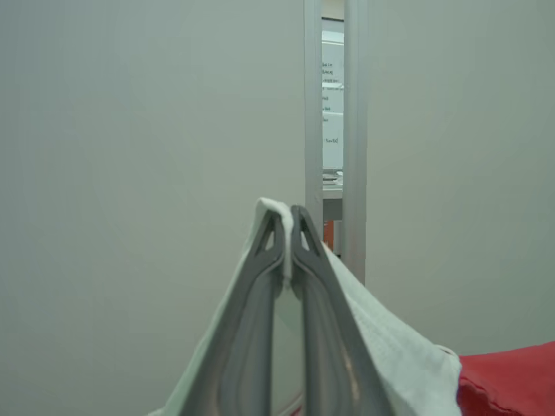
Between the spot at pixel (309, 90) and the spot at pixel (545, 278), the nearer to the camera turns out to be the spot at pixel (309, 90).
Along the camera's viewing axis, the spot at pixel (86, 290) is 39.4 cm out.
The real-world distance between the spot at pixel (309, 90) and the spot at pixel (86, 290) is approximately 44.2 cm.
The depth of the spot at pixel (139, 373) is 42.1 cm.
